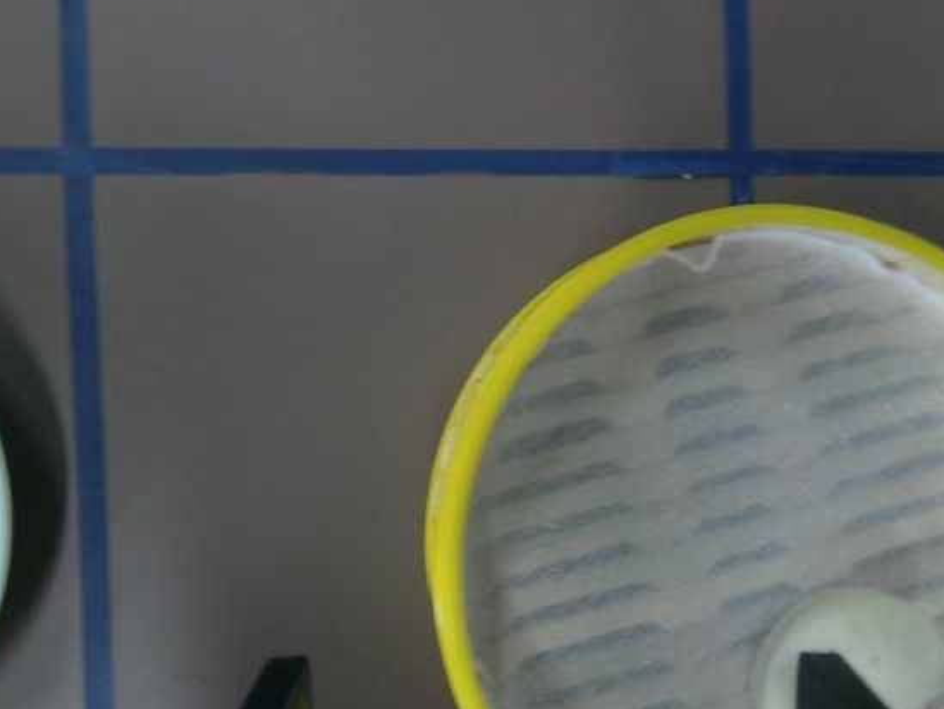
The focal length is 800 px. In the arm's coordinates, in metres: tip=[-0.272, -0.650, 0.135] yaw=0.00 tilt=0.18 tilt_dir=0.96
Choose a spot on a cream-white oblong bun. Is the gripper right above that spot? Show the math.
Cream-white oblong bun: pixel (881, 634)
Spot straight below the gripper: (492, 574)
Error right in the picture ≈ 0.134 m
Error up in the picture ≈ -0.024 m
Picture right, in the arm's axes = (cos(yaw), sin(yaw)) = (cos(0.00), sin(0.00)) = (1.000, 0.000)
Picture up, in the arm's axes = (-sin(yaw), cos(yaw)) = (0.000, 1.000)
Move = error right × picture right + error up × picture up = 0.134 × (1.000, 0.000) + (-0.024) × (0.000, 1.000) = (0.134, -0.024) m
New position = tip + move = (-0.272, -0.650) + (0.134, -0.024) = (-0.138, -0.674) m
Distance to move = √(0.134² + (-0.024)²) = 0.136 m
Lined up (within 0.02 m)? 0.136 ≥ 0.02, so no
